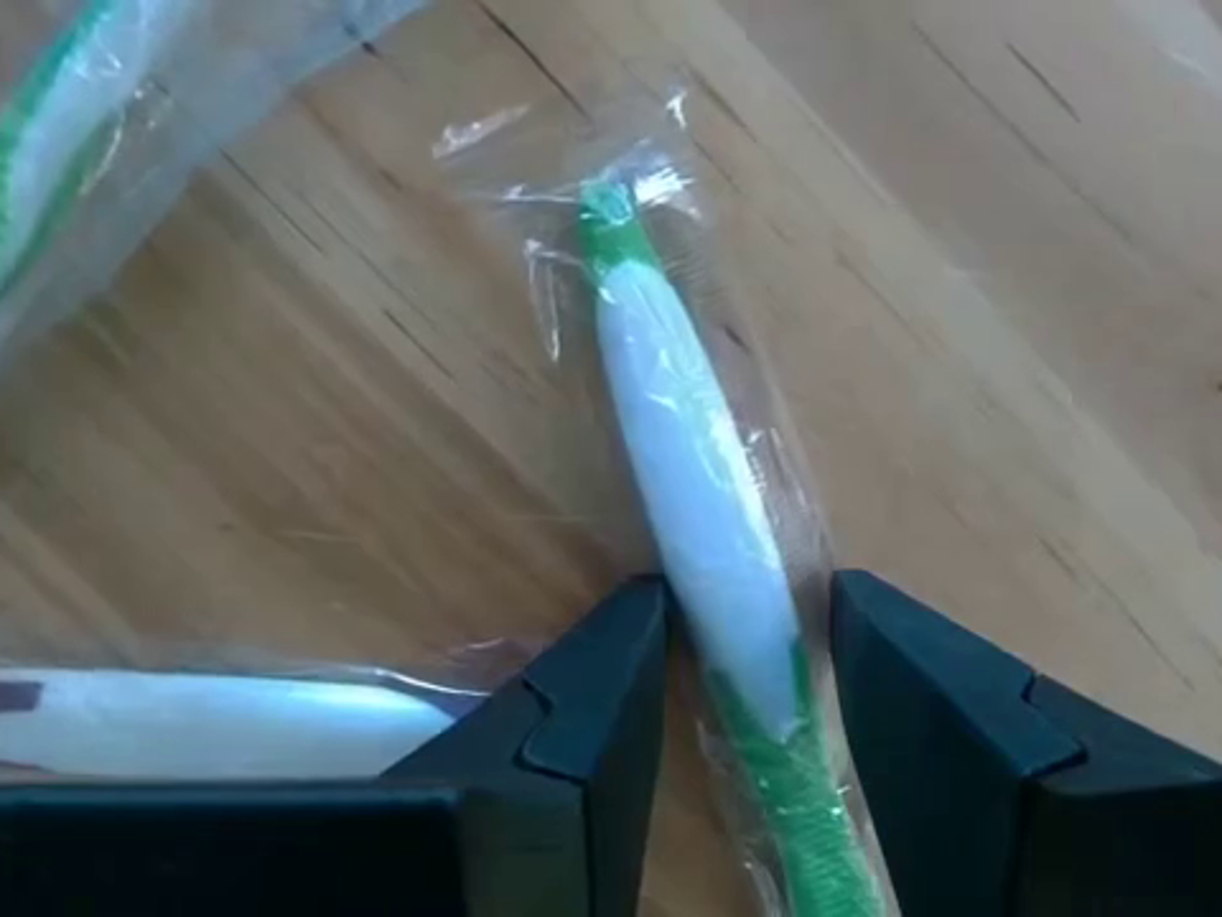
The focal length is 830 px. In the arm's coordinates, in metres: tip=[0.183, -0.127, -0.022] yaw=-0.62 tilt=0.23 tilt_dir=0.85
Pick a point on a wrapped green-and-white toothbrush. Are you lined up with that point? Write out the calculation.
Wrapped green-and-white toothbrush: at (691, 526)
Where the gripper would land: (760, 599)
Offset right in the image ≈ -0.010 m
Offset up in the image ≈ 0.011 m
Image right, in the arm's axes = (cos(yaw), sin(yaw)) = (cos(-0.62), sin(-0.62)) = (0.814, -0.581)
Image up, in the arm's axes = (-sin(yaw), cos(yaw)) = (0.581, 0.814)
Move = offset right · image right + offset up · image up = -0.010 · (0.814, -0.581) + 0.011 · (0.581, 0.814) = (-0.002, 0.015) m
New position = tip + move = (0.183, -0.127) + (-0.002, 0.015) = (0.181, -0.112) m
Length of the move = √((-0.002)² + 0.015²) = 0.015 m
Lined up (within 0.02 m)? 0.015 < 0.02, so yes
